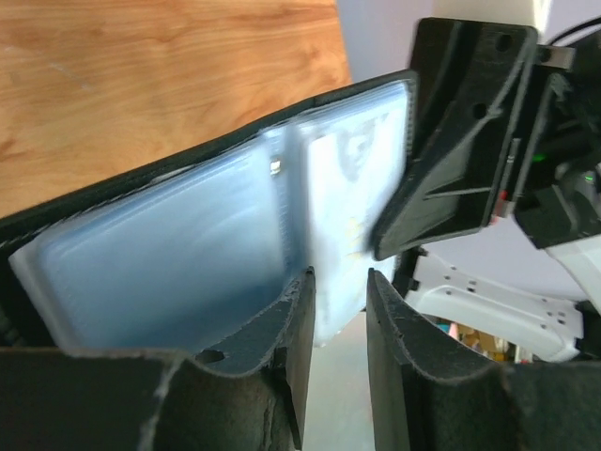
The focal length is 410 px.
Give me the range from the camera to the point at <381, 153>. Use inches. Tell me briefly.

Looking through the camera, the point at <381, 153> is about 6.1 in away.

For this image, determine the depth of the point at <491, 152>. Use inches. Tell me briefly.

The point at <491, 152> is at a depth of 7.6 in.

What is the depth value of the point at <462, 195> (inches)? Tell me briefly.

From the viewpoint of this photo, the point at <462, 195> is 8.1 in away.

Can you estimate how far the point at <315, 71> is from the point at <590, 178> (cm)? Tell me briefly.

The distance of the point at <590, 178> from the point at <315, 71> is about 38.4 cm.

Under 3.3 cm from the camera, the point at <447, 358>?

no

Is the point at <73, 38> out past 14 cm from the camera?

yes

